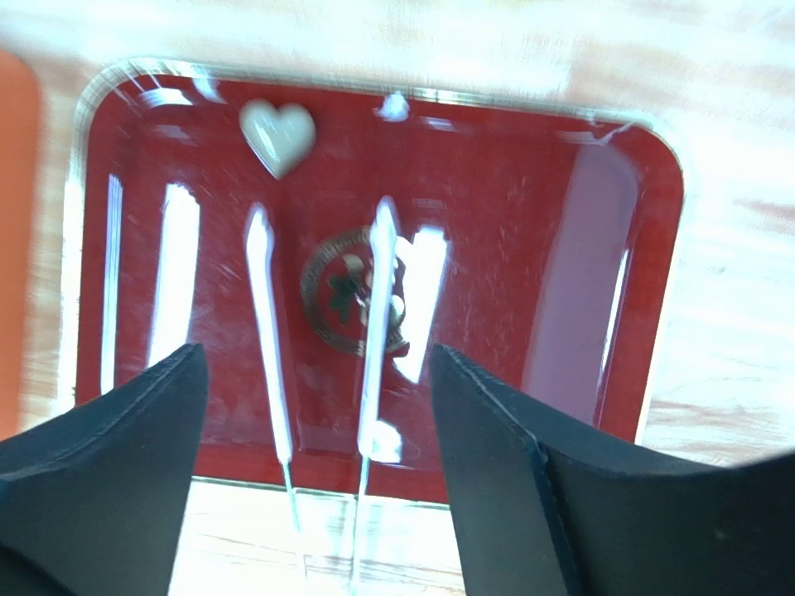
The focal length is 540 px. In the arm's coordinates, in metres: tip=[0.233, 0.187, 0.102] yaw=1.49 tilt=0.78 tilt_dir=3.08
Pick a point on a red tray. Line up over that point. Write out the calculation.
Red tray: pixel (544, 187)
Spot straight below the gripper: (322, 316)
Gap right in the image ≈ 0.094 m
Gap up in the image ≈ 0.055 m
Image right, in the arm's axes = (cos(yaw), sin(yaw)) = (cos(1.49), sin(1.49)) = (0.081, 0.997)
Image up, in the arm's axes = (-sin(yaw), cos(yaw)) = (-0.997, 0.081)
Move = gap right × image right + gap up × image up = 0.094 × (0.081, 0.997) + 0.055 × (-0.997, 0.081) = (-0.047, 0.098) m
Target = tip + move = (0.233, 0.187) + (-0.047, 0.098) = (0.186, 0.285) m
Length of the move = √((-0.047)² + 0.098²) = 0.109 m
Lined up already (within 0.02 m)? 0.109 ≥ 0.02, so no
